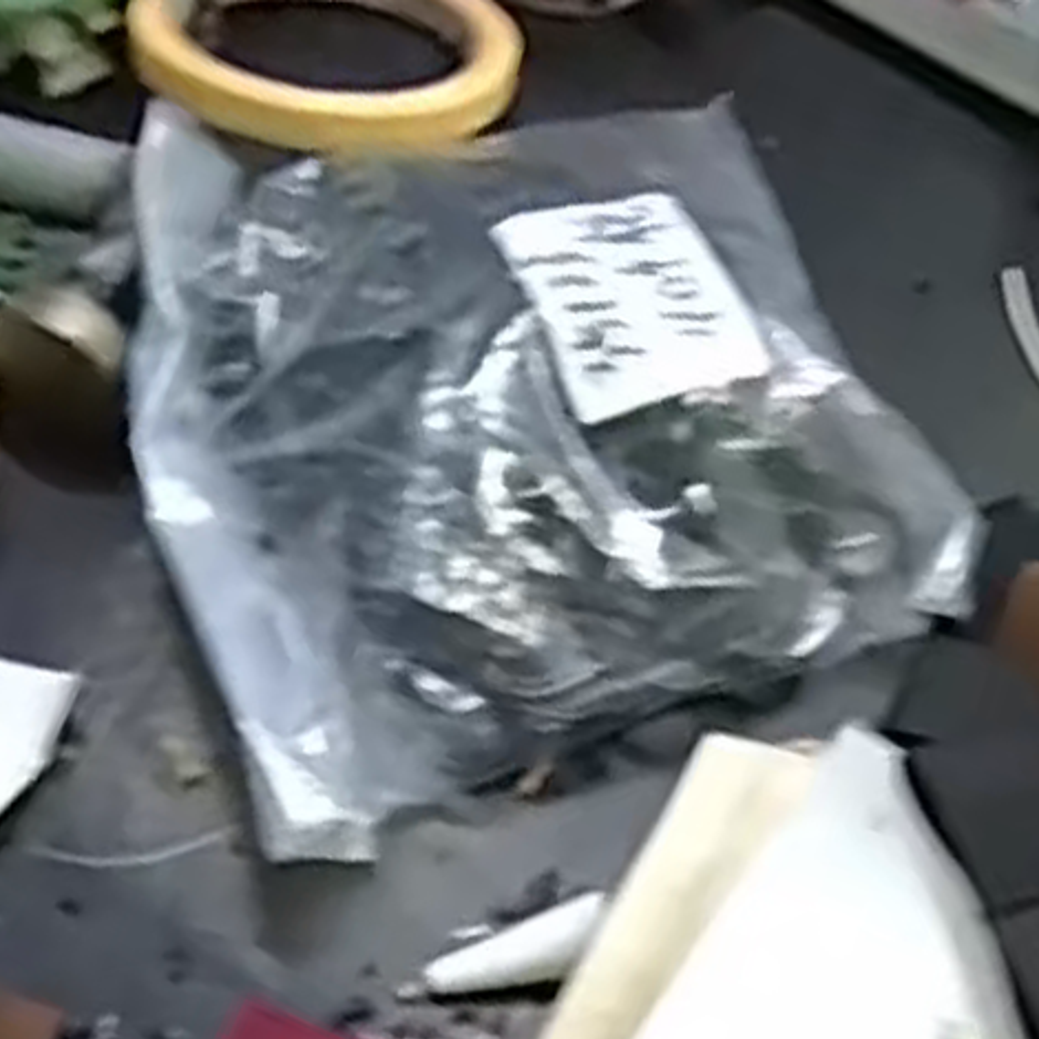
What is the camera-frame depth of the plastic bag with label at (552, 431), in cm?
35.9
